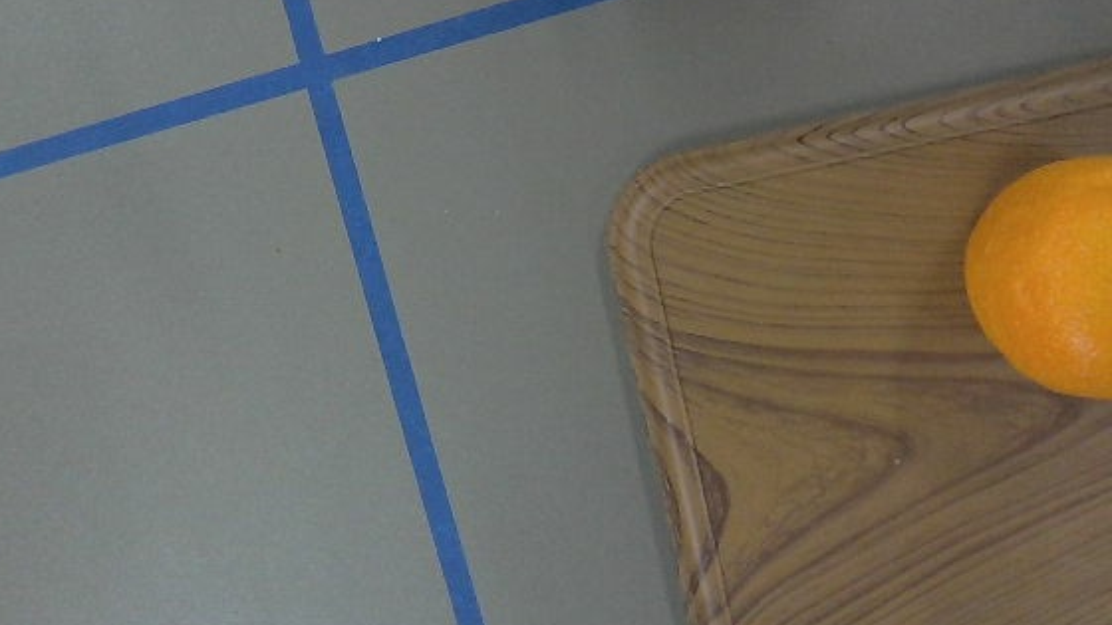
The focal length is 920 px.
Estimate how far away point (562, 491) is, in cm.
35.0
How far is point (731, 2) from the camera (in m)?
0.334
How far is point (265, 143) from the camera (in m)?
0.356
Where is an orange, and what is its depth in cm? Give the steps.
Pixel: (1051, 276)
Edge pixels: (1037, 169), (1037, 383)
Apparent size = 383 - 169 = 214 px
Actual size ≈ 6.6 cm
Distance = focal length × actual size / apparent size = 920 × 6.6 / 214 = 28.4 cm
